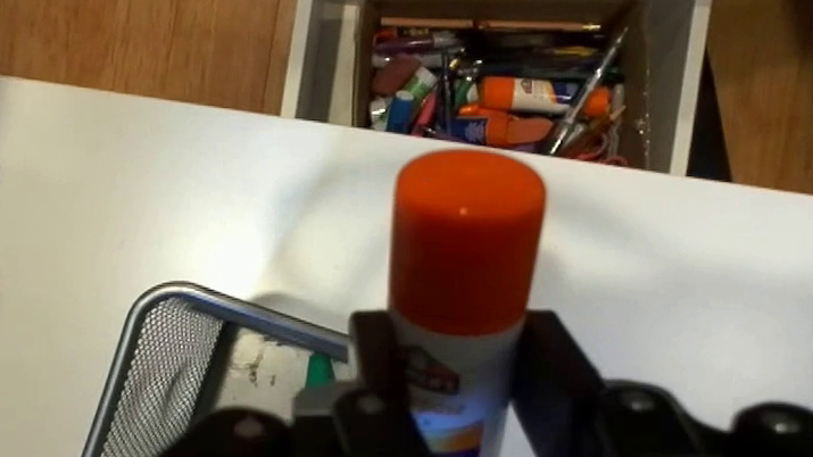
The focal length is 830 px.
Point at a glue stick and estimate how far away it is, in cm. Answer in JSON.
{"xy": [470, 191], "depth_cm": 13.9}
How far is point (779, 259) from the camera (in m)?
0.370
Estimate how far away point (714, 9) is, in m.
1.076
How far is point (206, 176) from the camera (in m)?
0.400
